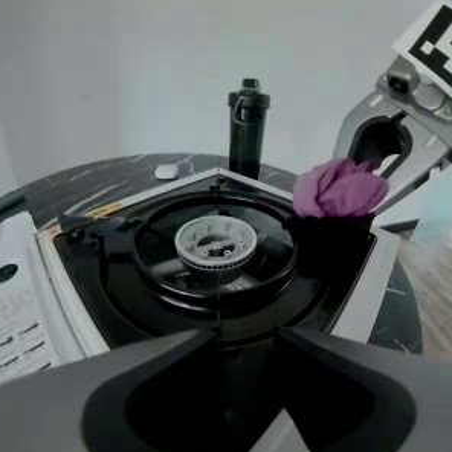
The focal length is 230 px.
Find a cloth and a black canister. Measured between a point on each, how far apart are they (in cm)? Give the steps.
Cloth: pixel (339, 188), depth: about 18.4 cm
Black canister: pixel (246, 130), depth: about 45.0 cm
Offset across the image: about 16.9 cm
Depth offset = 45.0 - 18.4 = 26.6 cm
Total distance = sqrt(offset across the image^2 + depth offset^2) = sqrt(16.9^2 + 26.6^2) = 31.5 cm
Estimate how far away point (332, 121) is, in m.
1.008
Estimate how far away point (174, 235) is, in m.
0.193
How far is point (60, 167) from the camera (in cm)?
79.1
